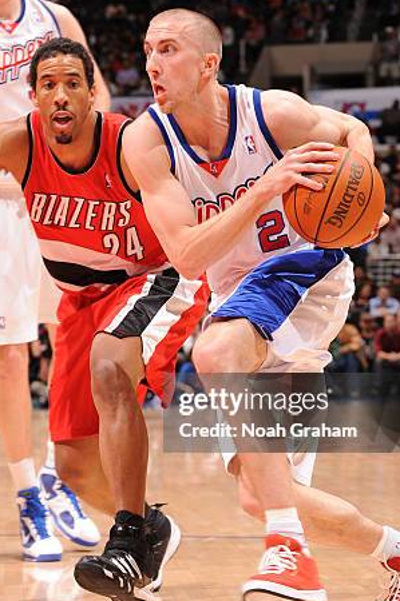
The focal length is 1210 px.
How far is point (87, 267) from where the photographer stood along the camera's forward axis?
4.47 m

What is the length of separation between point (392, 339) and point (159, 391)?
798 centimetres

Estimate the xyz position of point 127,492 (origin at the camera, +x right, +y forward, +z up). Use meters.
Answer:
(-0.24, 4.02, -0.63)

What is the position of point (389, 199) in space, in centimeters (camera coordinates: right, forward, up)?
(276, 1751, 147)

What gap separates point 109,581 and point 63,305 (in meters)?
1.22

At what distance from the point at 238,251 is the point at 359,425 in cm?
307

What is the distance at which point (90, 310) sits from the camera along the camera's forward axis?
4492mm

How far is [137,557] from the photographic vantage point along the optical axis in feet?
12.8

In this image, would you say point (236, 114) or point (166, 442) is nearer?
point (236, 114)

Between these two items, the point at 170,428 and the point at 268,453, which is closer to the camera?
the point at 268,453

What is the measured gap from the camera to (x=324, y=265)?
4018mm

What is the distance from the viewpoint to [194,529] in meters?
6.15

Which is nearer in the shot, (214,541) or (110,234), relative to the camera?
(110,234)

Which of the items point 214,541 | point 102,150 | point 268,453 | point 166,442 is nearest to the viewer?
point 268,453

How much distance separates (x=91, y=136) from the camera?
4.39 meters

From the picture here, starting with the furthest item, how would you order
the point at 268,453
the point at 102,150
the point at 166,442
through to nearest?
the point at 166,442
the point at 102,150
the point at 268,453

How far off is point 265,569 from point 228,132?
142cm

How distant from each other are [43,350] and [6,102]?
25.0 ft

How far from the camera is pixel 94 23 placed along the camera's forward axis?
23.0 meters

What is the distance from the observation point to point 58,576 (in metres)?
5.07

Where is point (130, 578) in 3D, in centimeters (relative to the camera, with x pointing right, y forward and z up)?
(-22, 381, -87)

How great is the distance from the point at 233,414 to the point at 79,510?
221 centimetres

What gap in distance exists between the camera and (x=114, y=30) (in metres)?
23.1
